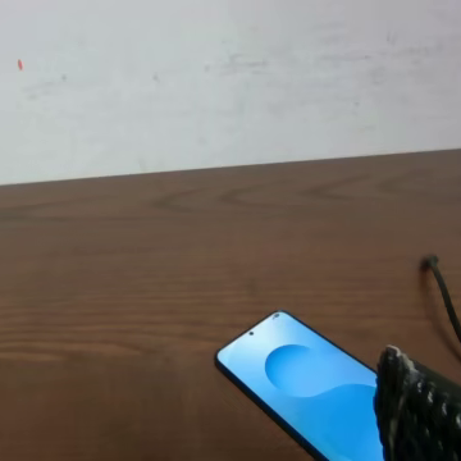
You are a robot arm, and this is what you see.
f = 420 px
The phone sits on which side of the fingers, left or right? right
Q: Based on the wrist camera image, which vertical direction must the end effector shift to point directly at the phone? down
What's the approach-axis offset to the phone from the fingertips, in mm? approx. 132 mm
